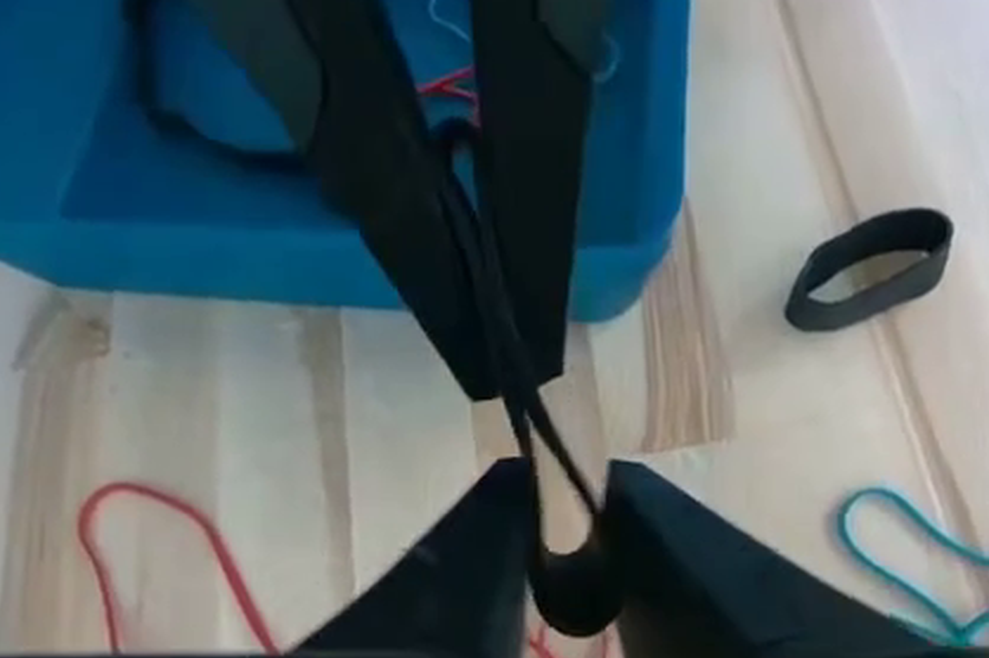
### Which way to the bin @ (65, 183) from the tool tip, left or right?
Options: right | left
left

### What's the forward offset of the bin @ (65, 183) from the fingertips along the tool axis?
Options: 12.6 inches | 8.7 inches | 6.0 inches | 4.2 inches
8.7 inches

